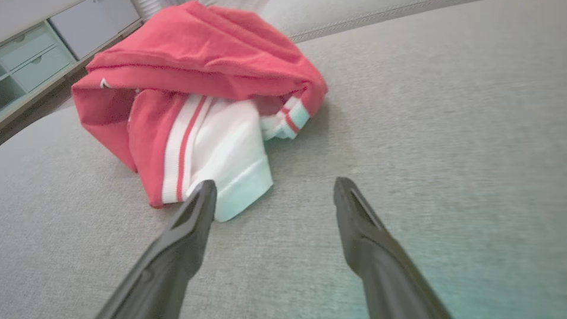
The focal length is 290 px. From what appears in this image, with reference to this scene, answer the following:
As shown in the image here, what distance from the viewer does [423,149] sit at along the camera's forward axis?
16.2 centimetres

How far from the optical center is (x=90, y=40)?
212.6 cm

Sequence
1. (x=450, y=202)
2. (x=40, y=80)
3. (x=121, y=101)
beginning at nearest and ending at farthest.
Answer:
(x=450, y=202) < (x=121, y=101) < (x=40, y=80)

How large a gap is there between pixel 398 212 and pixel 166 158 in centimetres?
13.4

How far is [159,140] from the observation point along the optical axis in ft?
0.593

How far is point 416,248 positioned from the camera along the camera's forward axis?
0.126m

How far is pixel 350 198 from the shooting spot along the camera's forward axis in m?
0.099

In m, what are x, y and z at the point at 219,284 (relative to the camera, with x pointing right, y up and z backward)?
(-0.032, -0.062, -0.143)

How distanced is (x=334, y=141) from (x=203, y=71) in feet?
0.299

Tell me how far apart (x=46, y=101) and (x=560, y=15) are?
8.517 ft

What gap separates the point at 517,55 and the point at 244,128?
190mm

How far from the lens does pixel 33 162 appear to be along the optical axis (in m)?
0.329

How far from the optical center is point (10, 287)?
189 mm

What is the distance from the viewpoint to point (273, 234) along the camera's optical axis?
0.499ft

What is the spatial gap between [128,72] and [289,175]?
0.123 m

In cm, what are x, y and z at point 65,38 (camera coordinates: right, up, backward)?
(-148.9, 82.7, -193.4)

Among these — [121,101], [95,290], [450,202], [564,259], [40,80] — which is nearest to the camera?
[564,259]

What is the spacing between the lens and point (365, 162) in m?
0.167

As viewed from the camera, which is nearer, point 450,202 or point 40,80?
point 450,202

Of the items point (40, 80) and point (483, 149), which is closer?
point (483, 149)

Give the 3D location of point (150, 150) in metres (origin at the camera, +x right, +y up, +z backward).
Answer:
(-0.084, 0.005, -0.184)

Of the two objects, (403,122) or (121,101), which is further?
(121,101)

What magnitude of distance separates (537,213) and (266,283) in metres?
0.119
